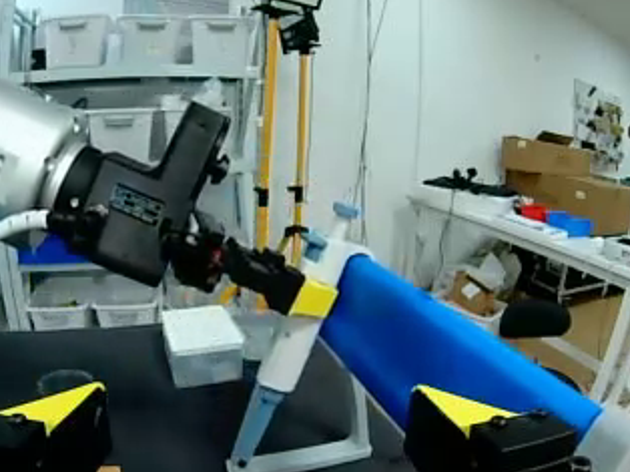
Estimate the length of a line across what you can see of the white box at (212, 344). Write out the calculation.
Actual size: about 10.6 cm
Edge pixels: (167, 349), (242, 342)
Apparent size = sqrt((242 - 167)^2 + (349 - 342)^2) = 75 px
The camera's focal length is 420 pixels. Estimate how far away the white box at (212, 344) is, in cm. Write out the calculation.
Distance from the camera = focal length * actual size / apparent size = 420 * 10.6 / 75 = 59.4 cm
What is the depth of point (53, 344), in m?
0.654
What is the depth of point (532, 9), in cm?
272.7
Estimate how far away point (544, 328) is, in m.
1.222
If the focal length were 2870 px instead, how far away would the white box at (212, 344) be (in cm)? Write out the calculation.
Distance from the camera = focal length * actual size / apparent size = 2870 * 10.6 / 75 = 405.6 cm
